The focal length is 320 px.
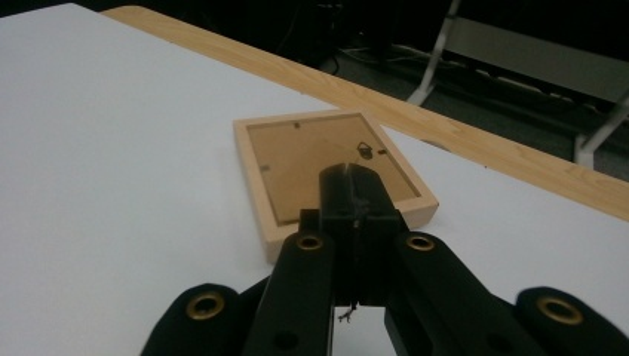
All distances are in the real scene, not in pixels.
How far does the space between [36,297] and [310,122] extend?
0.697 feet

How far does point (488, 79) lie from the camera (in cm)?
188.7

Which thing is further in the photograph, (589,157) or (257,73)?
(589,157)

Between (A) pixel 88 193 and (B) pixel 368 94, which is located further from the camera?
(B) pixel 368 94

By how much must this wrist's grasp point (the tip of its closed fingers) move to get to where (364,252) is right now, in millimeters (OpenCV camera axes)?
(3, 12, -34)

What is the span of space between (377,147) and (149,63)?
290 mm

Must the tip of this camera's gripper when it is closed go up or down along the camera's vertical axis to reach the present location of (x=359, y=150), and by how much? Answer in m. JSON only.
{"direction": "up", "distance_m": 0.028}

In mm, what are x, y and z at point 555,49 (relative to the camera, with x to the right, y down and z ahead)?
(971, -515, 1286)

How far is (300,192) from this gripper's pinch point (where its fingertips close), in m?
0.102

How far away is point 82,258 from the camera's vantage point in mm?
196

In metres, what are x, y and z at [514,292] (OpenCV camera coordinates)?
(0.131, 0.076, 0.210)

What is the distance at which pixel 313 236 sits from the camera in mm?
74

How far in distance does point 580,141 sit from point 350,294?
191.2 centimetres

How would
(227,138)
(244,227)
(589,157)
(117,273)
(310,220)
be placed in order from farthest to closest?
(589,157)
(227,138)
(244,227)
(117,273)
(310,220)

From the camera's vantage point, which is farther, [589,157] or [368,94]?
[589,157]

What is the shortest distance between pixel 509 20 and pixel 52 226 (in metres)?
1.613

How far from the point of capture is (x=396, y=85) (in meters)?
1.697

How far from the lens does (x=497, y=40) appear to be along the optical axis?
4.466 feet

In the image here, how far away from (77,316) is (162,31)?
438 mm

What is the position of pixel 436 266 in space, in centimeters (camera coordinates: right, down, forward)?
(2.4, 1.8, 6.4)

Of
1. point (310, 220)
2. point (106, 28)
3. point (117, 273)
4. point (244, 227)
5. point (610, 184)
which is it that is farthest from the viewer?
point (106, 28)

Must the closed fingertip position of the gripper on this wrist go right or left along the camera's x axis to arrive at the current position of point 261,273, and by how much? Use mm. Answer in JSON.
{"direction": "left", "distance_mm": 41}

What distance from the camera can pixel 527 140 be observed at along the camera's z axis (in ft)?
4.923

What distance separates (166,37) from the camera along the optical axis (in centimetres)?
46.6

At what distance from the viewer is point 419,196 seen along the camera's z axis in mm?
224

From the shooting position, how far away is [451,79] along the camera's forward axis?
6.030ft

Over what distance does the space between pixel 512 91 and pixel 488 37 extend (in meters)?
0.604
